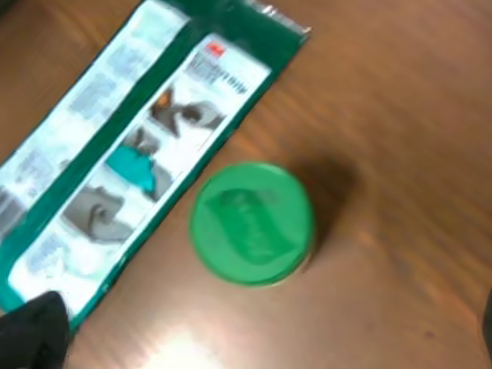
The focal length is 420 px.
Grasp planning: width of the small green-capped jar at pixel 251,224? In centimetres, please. Around 6.7 cm
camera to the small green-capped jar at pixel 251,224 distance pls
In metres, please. Around 0.218 m
